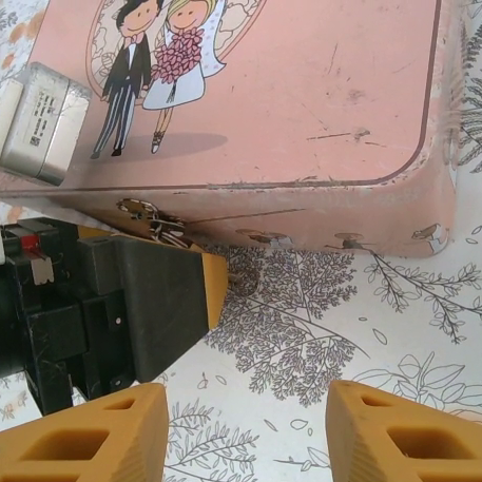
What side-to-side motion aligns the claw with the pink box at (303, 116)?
2.0 centimetres to the right
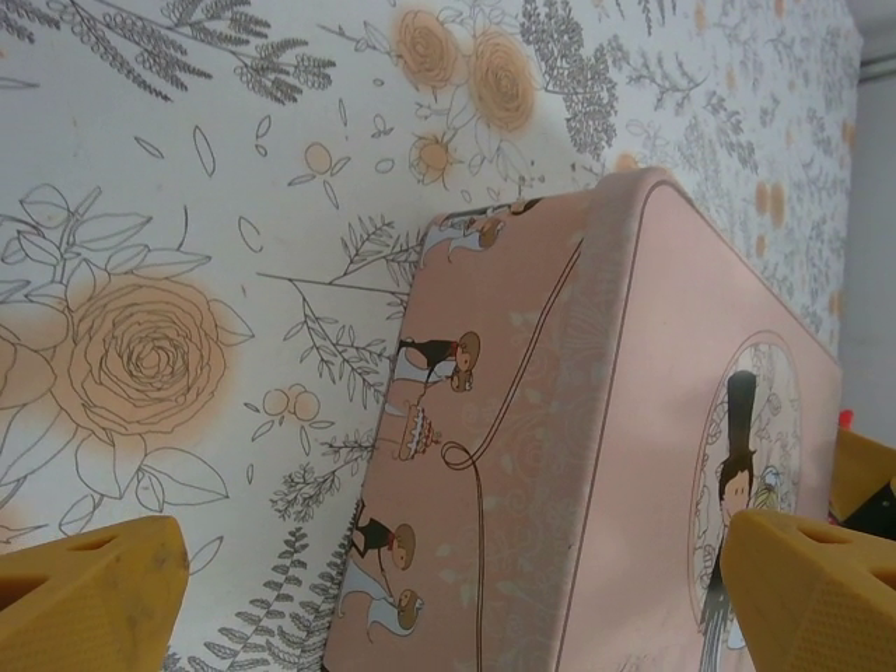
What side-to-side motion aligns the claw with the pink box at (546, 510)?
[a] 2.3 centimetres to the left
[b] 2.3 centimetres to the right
[b] 2.3 centimetres to the right
